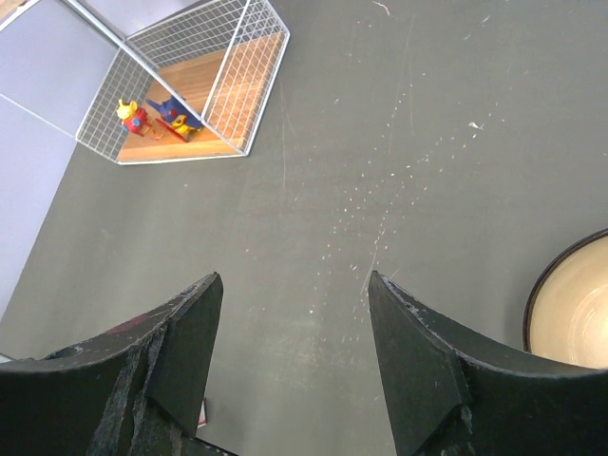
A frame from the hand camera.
Along the gripper's pointing direction, the tan bowl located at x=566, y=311 lies ahead of the fingertips by 2.0 centimeters.
Taken left-right from the claw, the tan bowl is located 15.4 centimeters right.
